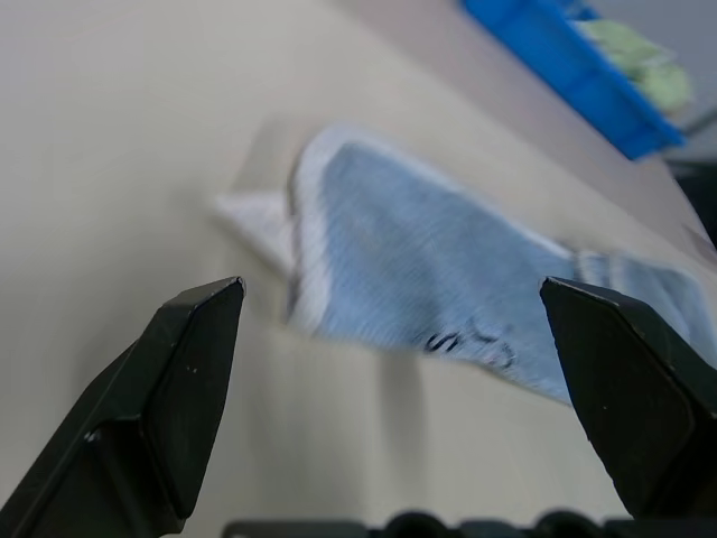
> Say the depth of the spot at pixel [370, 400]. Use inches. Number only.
5.8
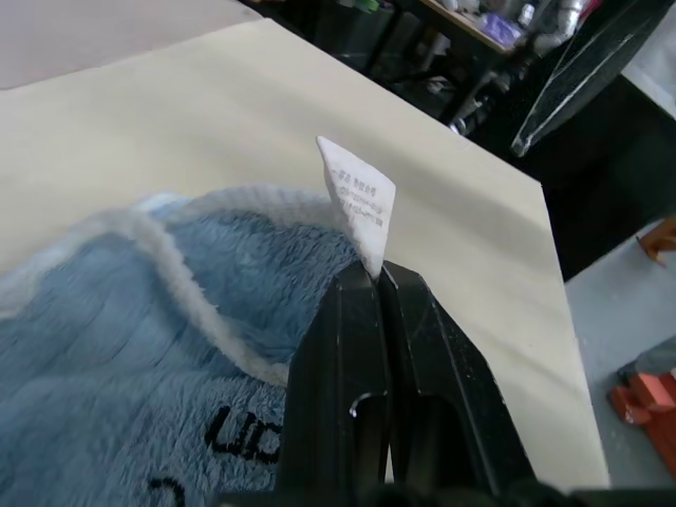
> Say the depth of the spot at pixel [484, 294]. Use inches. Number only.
12.5
